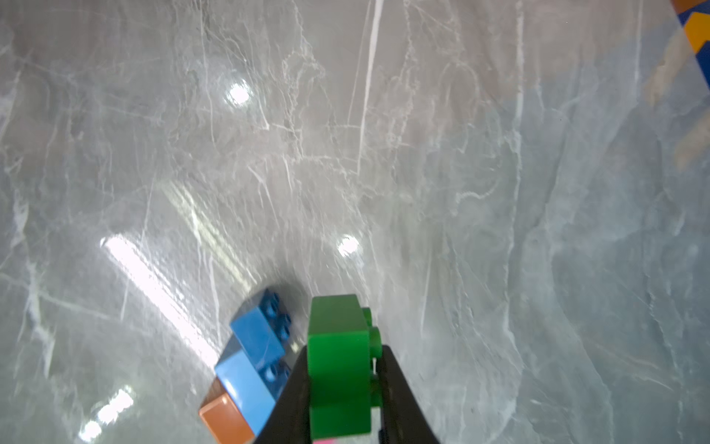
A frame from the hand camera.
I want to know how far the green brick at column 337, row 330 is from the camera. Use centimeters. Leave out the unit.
7.8
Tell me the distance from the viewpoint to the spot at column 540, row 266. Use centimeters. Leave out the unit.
21.5
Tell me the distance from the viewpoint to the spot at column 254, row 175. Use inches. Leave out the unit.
6.8
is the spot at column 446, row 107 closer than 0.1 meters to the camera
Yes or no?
No.
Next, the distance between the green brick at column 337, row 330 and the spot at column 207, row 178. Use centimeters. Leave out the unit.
14.0
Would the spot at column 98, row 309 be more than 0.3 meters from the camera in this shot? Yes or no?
No.
